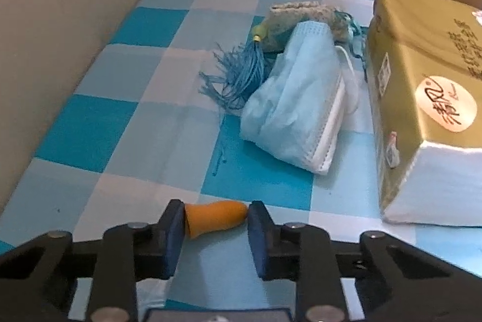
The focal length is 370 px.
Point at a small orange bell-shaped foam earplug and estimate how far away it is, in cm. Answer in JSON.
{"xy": [216, 218], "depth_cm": 15.5}
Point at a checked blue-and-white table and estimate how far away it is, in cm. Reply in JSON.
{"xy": [123, 87], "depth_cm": 24.0}
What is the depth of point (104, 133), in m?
0.213
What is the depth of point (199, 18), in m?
0.290
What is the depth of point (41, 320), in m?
0.056
